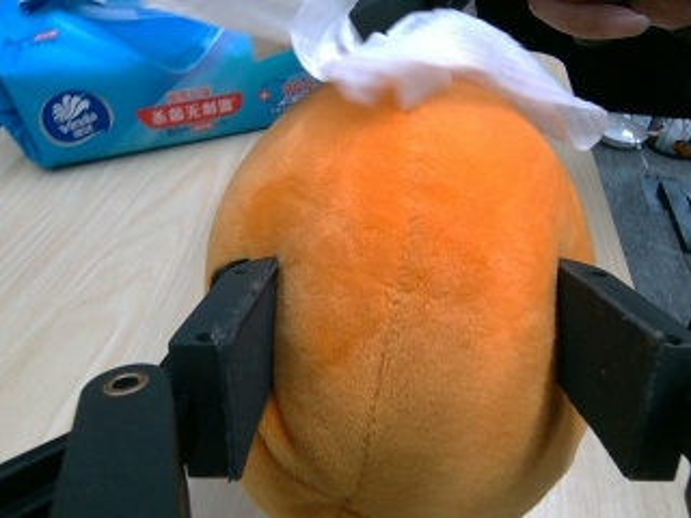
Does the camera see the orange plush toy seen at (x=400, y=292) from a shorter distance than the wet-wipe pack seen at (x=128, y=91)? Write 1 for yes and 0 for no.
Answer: 1
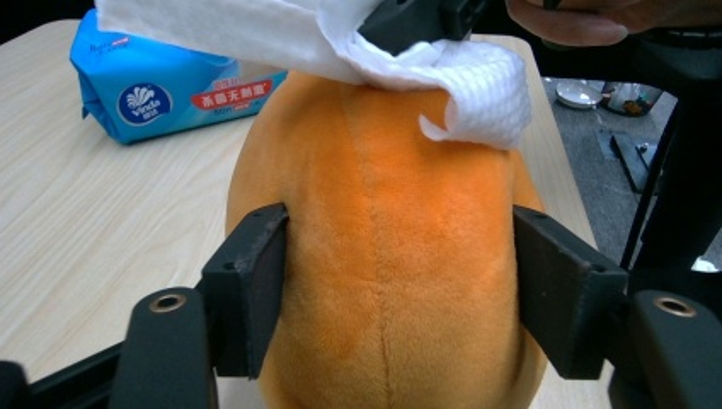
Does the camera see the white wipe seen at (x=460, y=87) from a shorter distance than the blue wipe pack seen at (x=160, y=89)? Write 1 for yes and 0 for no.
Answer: 1
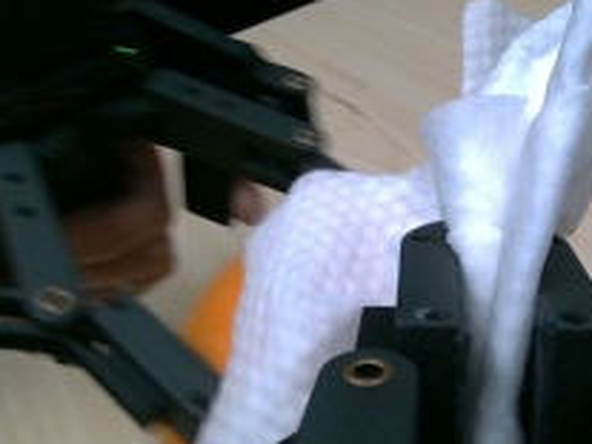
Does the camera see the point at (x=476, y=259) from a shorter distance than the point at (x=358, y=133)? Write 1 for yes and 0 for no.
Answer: 1
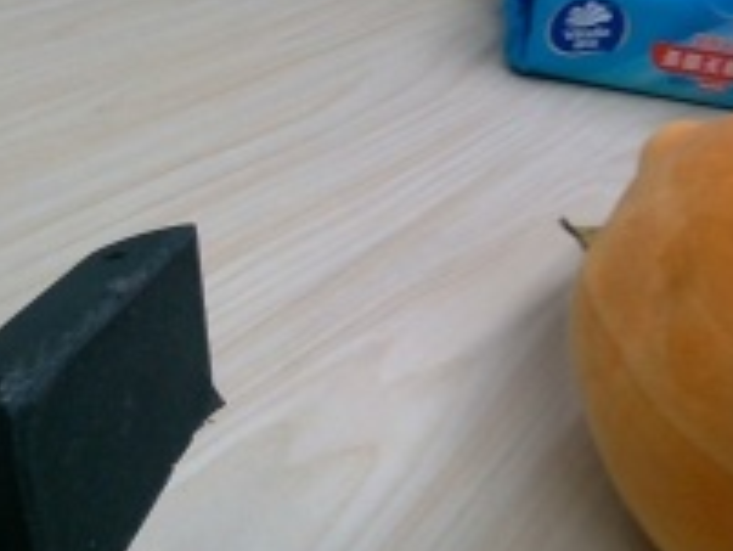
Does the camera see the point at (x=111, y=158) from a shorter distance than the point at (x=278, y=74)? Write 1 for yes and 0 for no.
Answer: 1
